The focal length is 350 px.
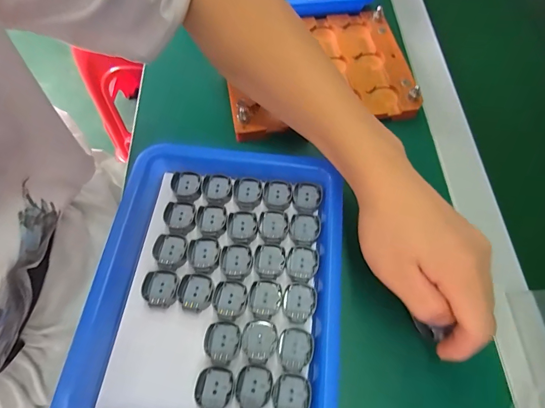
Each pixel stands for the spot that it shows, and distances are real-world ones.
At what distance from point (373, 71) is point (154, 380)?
13.56 inches

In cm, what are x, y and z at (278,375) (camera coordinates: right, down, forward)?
(0.6, 11.7, 23.7)

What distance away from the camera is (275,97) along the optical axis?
0.850 feet

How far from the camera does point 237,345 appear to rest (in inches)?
9.74

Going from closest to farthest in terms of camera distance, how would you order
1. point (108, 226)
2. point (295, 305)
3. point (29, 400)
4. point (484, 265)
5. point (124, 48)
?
1. point (484, 265)
2. point (295, 305)
3. point (124, 48)
4. point (29, 400)
5. point (108, 226)

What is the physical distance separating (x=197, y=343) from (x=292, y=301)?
7.5cm

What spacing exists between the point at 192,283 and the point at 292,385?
0.102m

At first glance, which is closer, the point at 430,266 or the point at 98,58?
the point at 430,266

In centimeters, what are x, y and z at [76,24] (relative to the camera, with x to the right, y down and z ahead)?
(-14.1, -13.1, 26.3)

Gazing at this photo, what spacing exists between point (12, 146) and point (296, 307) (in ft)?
0.790

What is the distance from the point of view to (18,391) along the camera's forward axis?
320 mm

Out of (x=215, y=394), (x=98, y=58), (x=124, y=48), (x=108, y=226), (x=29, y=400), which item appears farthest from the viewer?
(x=98, y=58)

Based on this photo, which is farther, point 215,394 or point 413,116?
point 413,116

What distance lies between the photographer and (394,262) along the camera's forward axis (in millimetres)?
211

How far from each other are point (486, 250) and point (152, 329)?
0.232 metres

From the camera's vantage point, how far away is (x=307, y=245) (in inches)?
10.94

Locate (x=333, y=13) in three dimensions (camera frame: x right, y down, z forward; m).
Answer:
(0.073, -0.222, 0.400)

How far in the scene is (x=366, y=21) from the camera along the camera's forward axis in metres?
0.395

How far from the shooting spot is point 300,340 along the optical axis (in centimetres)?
24.7

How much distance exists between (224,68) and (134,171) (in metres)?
0.114

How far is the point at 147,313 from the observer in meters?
0.264

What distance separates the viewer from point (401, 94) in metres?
0.345

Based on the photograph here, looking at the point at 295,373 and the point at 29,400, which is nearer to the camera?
the point at 295,373
